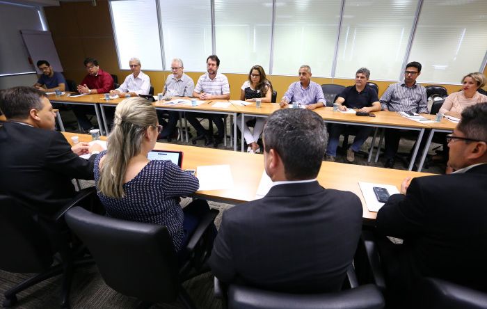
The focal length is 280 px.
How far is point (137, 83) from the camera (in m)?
4.683
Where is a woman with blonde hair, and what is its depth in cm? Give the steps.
Pixel: (144, 175)
Edges: (115, 110), (181, 246)
Size in the image = sqrt((181 - 115)^2 + (246 - 110)^2) = 151 px
Actual size: about 74.0 cm
Depth = focal length * actual size / size in the image = 280 * 74.0 / 151 = 137.2 cm
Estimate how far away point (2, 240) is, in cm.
145.3
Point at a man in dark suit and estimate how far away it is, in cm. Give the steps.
Pixel: (291, 217)
Edges: (277, 289), (310, 111)
Size in the image = sqrt((310 - 277)^2 + (289 - 111)^2) = 181 px
Actual size: about 65.1 cm
Depth = focal length * actual size / size in the image = 280 * 65.1 / 181 = 100.7 cm
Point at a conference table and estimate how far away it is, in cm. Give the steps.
Pixel: (266, 111)
Edges: (49, 97), (450, 130)
Size in the image = sqrt((450 - 49)^2 + (130 - 97)^2) = 402 px
Actual size: about 503.6 cm
Depth = focal length * actual size / size in the image = 280 * 503.6 / 402 = 350.8 cm
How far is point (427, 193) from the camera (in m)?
1.116
